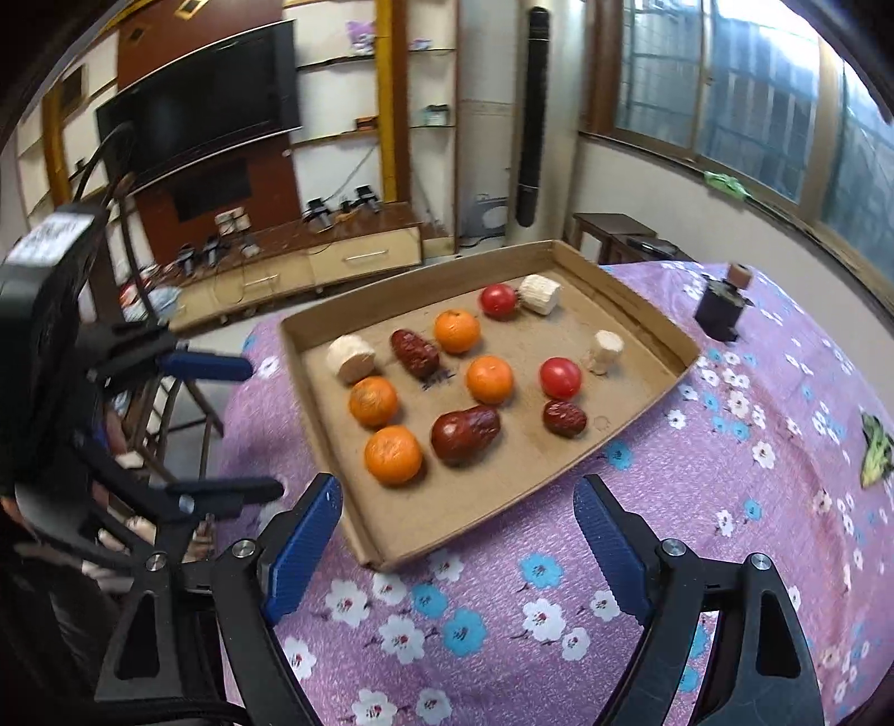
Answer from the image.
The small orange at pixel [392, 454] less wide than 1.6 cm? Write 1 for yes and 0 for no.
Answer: 0
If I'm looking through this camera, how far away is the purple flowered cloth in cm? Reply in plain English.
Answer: I'd say 14.6 cm.
